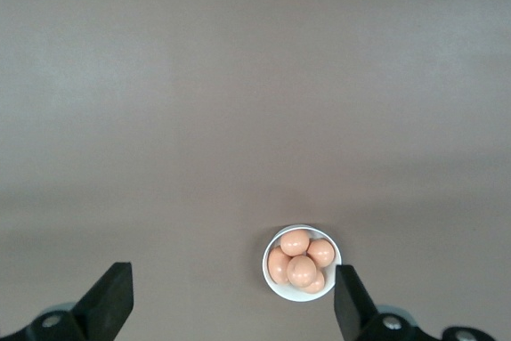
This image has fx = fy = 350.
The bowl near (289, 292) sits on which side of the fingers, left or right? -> I'm going with right.
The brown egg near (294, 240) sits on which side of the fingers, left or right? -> I'm going with right.
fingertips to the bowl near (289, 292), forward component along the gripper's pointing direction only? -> Approx. 33.8 centimeters.
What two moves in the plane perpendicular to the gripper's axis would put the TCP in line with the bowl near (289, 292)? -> Move 6.0 centimeters right and 20.3 centimeters down.
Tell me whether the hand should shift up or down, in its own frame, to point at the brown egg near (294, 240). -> Move down.
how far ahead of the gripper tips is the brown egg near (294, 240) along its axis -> Close to 32.9 centimeters.
